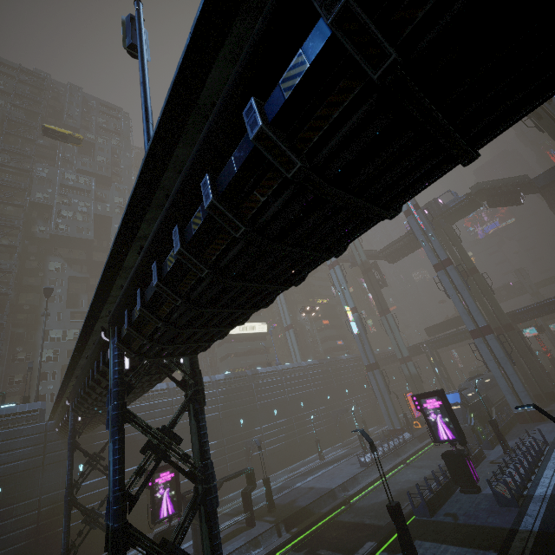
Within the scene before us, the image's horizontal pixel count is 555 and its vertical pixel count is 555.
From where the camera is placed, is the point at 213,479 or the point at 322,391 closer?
the point at 213,479

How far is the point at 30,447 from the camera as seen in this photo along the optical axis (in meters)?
25.4

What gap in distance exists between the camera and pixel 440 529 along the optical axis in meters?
14.6

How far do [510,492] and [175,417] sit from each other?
18.2 meters

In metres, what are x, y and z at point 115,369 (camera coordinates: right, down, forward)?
(-5.22, 2.98, 8.95)

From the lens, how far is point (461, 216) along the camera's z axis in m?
48.4

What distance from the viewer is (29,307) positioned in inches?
1649

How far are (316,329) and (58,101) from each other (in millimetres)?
82021

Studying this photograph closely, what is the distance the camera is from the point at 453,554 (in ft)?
40.9

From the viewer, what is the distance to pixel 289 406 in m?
44.2

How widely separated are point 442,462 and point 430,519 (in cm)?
1487

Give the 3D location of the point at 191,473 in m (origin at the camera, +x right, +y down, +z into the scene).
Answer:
(-2.95, 6.68, 9.48)

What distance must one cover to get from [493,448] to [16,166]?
250ft

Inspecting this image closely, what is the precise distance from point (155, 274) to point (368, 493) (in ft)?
95.7

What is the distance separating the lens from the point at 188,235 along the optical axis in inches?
199

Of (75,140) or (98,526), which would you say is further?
(75,140)

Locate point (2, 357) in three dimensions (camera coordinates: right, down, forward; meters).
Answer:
(-36.09, 10.51, 36.38)

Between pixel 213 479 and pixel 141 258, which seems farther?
pixel 213 479

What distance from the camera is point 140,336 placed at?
773 centimetres

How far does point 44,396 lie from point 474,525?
48.7m

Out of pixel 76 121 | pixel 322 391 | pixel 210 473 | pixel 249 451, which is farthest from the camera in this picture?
pixel 76 121

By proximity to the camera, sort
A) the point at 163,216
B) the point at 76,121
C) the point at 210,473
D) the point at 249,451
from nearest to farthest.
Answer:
1. the point at 163,216
2. the point at 210,473
3. the point at 249,451
4. the point at 76,121

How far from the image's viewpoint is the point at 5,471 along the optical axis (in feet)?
78.3
